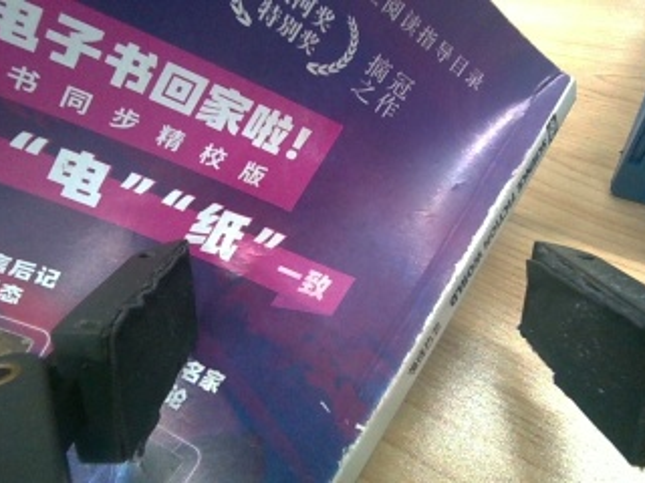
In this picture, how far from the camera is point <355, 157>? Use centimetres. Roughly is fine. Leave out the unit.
10
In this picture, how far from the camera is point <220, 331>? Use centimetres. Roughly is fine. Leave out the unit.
10
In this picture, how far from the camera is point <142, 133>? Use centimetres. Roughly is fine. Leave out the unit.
10
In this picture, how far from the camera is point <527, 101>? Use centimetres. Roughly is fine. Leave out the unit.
11
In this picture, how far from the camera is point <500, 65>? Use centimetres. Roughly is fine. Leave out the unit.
10
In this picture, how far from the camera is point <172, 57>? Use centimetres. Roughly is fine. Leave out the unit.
10
